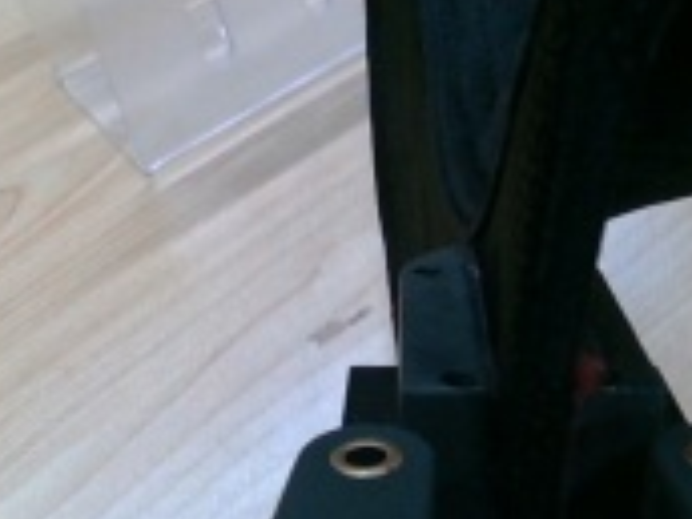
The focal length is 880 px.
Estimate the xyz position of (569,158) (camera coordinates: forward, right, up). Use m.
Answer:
(0.065, 0.017, 0.008)

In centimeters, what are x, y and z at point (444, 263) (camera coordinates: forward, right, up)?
(10.9, 1.3, -0.1)

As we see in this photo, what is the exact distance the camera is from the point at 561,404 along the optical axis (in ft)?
0.246

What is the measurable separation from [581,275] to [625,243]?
0.280 metres

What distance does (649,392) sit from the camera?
0.258 feet

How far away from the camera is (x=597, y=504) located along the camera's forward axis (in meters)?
0.082

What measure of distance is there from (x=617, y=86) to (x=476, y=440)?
0.036m

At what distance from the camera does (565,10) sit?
0.061 metres

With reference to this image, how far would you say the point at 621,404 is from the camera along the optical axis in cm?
7.9

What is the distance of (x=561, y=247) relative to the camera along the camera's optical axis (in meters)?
0.068

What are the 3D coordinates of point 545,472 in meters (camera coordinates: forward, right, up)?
(0.078, 0.018, -0.019)

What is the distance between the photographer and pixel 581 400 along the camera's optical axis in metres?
0.079

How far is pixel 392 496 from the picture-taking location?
0.223 ft

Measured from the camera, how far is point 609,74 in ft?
0.199
